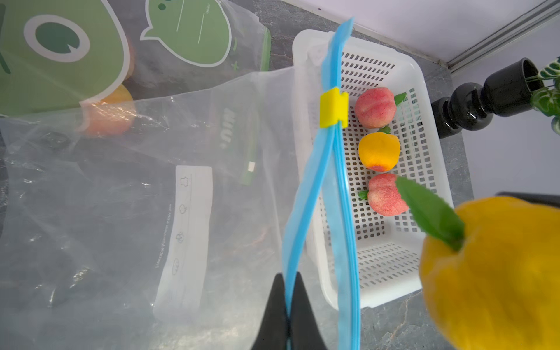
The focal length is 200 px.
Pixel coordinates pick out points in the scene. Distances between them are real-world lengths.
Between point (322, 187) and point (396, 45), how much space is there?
638 mm

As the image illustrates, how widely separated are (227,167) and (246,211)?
0.072 m

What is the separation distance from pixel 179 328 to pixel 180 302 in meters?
0.028

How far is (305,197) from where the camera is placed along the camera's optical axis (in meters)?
0.070

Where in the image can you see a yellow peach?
(497,272)

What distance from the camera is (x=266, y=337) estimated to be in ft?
0.198

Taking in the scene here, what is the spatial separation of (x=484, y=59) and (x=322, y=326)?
786mm

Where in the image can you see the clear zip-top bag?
(121, 197)

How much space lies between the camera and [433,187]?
33.5 cm

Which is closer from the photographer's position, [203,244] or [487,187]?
[203,244]

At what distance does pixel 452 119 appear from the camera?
45.2 centimetres

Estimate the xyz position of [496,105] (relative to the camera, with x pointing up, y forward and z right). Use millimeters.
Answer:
(124, 387, 423)

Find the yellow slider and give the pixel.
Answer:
[333, 107]

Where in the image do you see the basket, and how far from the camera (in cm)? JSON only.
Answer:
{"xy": [379, 297], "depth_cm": 23.9}

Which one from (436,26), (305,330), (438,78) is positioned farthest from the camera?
(438,78)

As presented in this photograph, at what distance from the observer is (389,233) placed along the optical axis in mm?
389

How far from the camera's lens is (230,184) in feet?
0.993

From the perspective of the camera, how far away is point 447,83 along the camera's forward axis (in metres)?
0.587

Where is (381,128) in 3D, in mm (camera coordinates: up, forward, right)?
(81, 384, 194)

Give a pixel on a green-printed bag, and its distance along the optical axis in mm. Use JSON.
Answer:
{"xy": [60, 45], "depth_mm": 193}

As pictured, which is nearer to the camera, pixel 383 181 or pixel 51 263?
pixel 51 263

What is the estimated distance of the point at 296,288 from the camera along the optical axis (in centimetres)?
8.0
